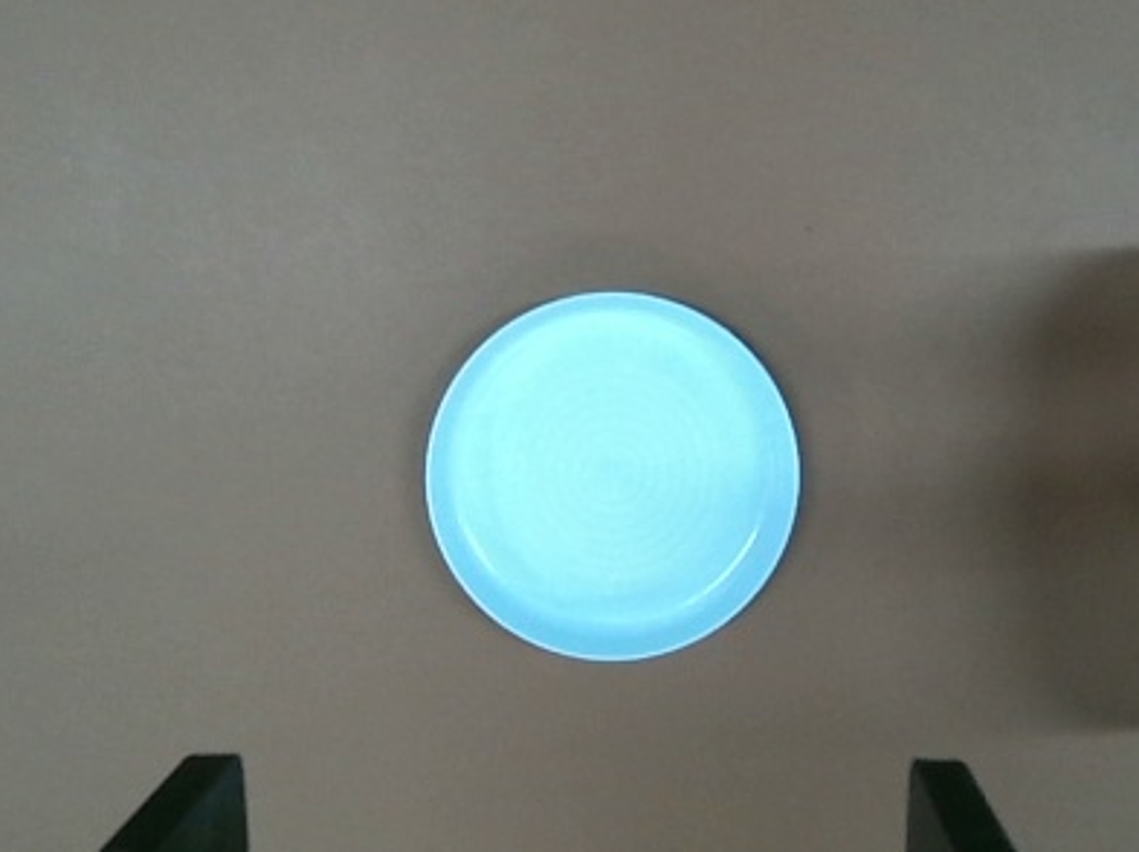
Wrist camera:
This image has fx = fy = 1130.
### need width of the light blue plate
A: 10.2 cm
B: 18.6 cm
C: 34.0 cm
B

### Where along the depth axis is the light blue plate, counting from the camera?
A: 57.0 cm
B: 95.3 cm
A

